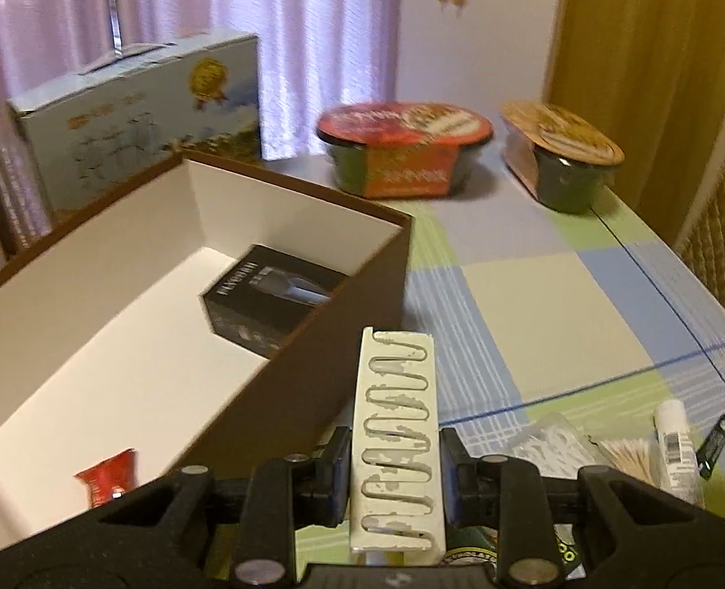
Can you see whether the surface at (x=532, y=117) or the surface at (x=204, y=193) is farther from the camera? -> I'd go with the surface at (x=532, y=117).
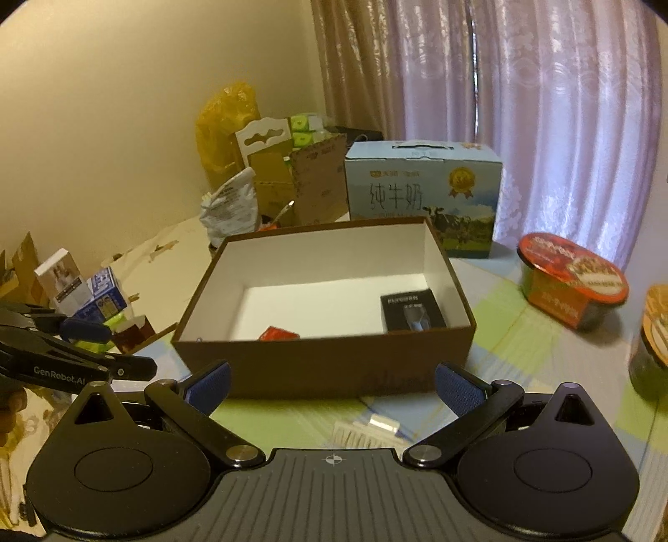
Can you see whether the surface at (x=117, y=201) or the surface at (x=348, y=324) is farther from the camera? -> I'd go with the surface at (x=117, y=201).
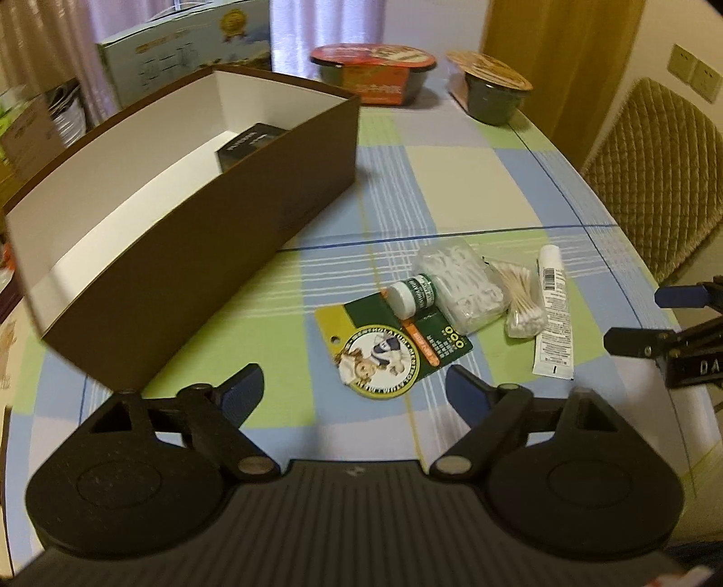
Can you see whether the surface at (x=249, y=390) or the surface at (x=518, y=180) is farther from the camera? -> I'd go with the surface at (x=518, y=180).
